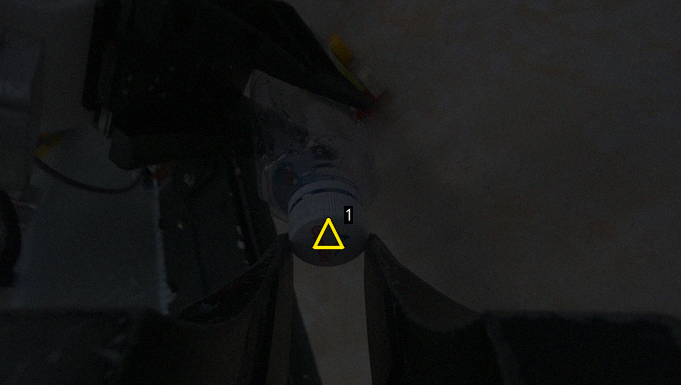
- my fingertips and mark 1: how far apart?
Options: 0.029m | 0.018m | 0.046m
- 0.018m
